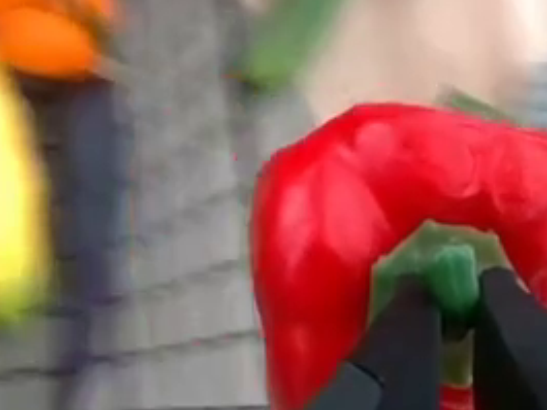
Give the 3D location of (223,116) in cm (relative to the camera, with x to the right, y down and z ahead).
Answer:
(-2.8, -5.3, 40.7)

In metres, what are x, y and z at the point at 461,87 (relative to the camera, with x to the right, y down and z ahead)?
(0.139, -0.087, 0.480)

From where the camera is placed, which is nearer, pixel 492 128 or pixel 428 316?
pixel 428 316

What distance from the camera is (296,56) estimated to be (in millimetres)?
406

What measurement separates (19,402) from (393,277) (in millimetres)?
280

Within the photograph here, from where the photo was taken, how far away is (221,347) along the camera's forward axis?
14.69 inches

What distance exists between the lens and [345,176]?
109mm

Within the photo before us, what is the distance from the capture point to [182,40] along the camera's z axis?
41.0cm

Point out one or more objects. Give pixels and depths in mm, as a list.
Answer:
- red pepper [420,252]: 100 mm

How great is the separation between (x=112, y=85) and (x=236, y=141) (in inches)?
3.19

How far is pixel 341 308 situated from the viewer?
0.346ft

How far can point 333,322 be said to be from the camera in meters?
0.106

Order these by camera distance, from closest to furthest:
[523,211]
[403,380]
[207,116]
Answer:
[403,380]
[523,211]
[207,116]

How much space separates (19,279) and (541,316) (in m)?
0.271

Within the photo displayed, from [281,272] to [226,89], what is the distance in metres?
0.317

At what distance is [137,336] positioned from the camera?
360 mm

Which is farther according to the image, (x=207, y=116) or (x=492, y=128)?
(x=207, y=116)

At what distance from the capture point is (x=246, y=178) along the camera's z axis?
0.402 m
